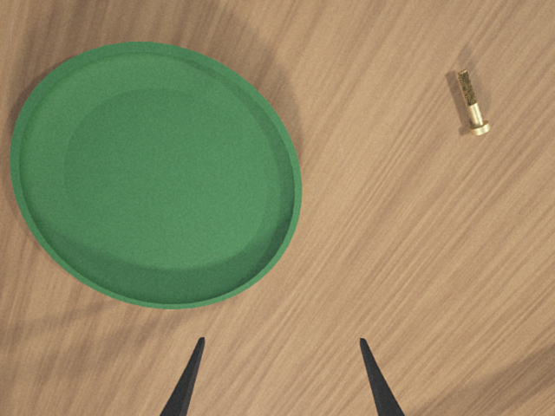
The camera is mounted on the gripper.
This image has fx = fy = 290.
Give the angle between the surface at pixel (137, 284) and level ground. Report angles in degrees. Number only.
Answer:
26
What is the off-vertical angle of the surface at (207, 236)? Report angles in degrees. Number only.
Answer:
90
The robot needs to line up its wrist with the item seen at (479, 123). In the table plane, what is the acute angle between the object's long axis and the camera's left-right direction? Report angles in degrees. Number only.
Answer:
58
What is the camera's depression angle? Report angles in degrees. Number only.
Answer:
67
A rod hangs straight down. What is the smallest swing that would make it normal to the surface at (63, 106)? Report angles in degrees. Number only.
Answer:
23
